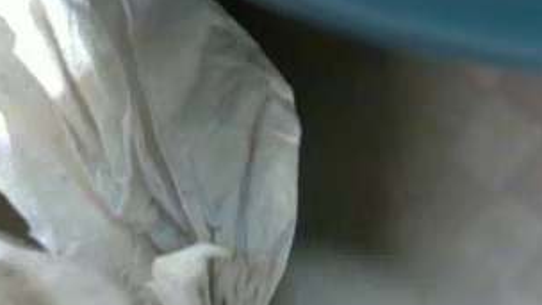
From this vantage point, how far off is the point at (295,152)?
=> 98 mm
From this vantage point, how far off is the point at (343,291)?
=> 109 mm
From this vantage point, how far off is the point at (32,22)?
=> 86 mm
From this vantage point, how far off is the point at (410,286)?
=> 110 mm
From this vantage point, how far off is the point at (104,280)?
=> 87 mm
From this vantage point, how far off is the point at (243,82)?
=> 96 mm
